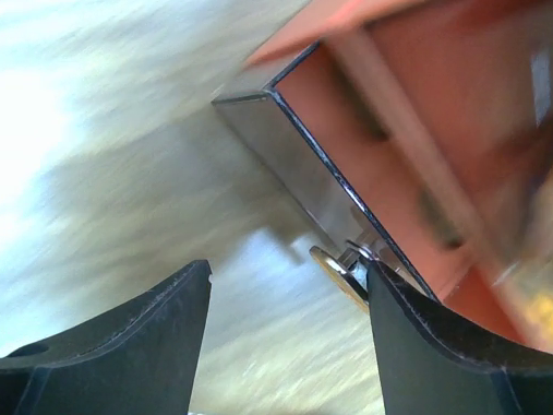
Which of point [254, 374] and point [8, 189] is at the front, depth-wise?
point [8, 189]

From this vantage point, how far off is point [88, 279] (m)? Number only.
0.164

What's the 3D distance point [8, 189] to point [254, 374] (m)? Number only.
0.125

Tell me the distance from the camera to point [7, 172]. Measure in m. Number only.
0.149

How far does the camera sit from point [108, 201] (m)? Number only.
0.162

Out of point [195, 175] and point [319, 313], which is closer in?
point [195, 175]

how far point [7, 172] from point [108, 201]
Measure in m. Number only.
0.033

